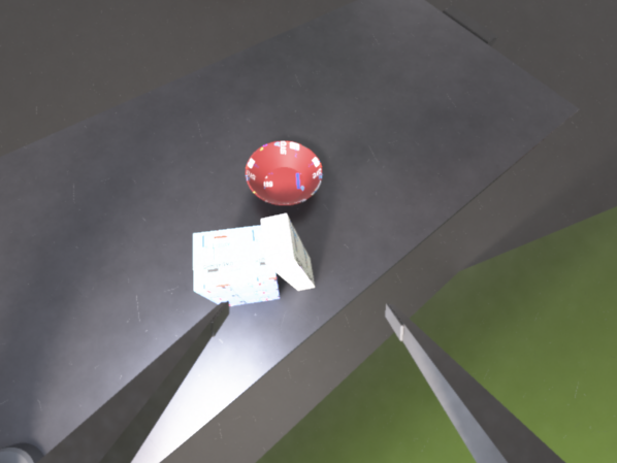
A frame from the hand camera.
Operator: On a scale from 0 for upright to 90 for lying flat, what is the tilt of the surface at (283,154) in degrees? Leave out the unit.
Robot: 35
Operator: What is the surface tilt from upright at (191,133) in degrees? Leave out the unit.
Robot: 90
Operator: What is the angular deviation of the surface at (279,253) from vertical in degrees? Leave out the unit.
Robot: 78
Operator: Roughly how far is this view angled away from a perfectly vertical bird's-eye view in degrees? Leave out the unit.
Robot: 23
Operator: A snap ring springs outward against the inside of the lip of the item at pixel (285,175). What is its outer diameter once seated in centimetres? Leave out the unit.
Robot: 13.7
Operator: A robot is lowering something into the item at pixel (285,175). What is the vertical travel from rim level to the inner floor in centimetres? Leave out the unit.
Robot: 4.2
